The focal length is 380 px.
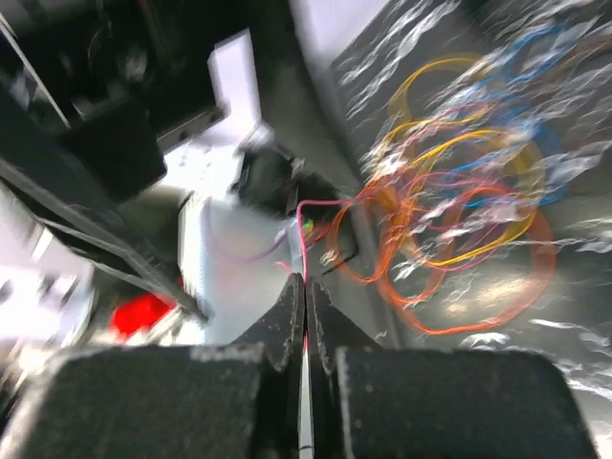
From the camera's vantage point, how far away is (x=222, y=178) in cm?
43.5

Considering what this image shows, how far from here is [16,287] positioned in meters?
2.47

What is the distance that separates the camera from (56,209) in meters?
0.12

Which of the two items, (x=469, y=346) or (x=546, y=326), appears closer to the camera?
(x=546, y=326)

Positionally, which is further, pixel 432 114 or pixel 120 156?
pixel 432 114

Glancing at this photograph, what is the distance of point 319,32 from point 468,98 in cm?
35.4

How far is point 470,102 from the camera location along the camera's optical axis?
39.7 centimetres

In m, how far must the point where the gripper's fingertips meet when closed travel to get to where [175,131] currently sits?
0.10

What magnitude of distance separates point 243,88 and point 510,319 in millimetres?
610

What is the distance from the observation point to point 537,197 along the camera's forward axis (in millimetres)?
324

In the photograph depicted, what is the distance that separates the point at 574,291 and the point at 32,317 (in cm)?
304.8

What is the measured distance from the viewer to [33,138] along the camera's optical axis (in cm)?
11.3

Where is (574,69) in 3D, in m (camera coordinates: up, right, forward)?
(0.143, 0.231, 0.323)

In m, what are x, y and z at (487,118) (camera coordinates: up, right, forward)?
(0.118, 0.181, 0.379)

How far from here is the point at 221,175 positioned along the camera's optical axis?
0.43 m

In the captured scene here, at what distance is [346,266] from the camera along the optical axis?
0.49 metres

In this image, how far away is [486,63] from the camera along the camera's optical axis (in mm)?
392

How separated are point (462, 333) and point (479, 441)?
1.164 feet

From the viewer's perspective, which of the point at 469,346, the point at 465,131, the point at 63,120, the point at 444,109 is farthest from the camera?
the point at 444,109

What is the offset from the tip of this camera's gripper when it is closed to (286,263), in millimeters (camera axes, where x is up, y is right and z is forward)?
(-28, -35, 445)

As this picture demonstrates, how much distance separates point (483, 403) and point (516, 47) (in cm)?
43.7

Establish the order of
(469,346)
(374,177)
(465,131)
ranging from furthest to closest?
(374,177), (465,131), (469,346)

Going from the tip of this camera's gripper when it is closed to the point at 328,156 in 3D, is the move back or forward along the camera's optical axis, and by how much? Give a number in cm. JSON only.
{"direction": "forward", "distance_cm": 2.6}

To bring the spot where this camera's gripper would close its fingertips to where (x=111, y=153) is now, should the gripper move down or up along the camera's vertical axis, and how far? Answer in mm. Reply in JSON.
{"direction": "up", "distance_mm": 54}

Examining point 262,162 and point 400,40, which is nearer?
point 262,162

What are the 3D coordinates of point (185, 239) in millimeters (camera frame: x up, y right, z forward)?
(-15, -321, 970)
